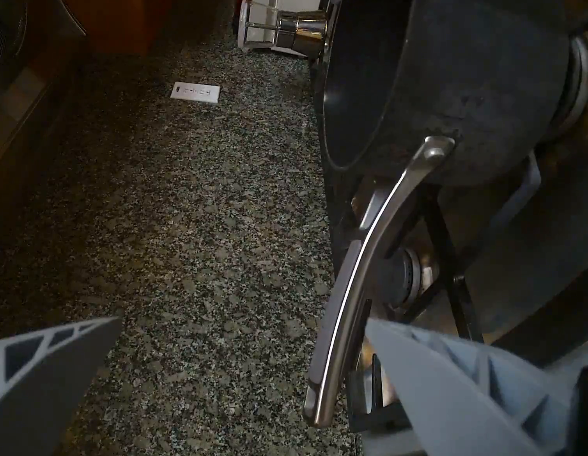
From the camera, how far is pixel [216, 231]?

634 millimetres

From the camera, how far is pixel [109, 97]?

807 millimetres

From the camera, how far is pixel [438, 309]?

299 millimetres

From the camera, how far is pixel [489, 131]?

192 millimetres

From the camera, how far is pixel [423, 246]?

336 millimetres

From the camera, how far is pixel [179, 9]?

1163 millimetres

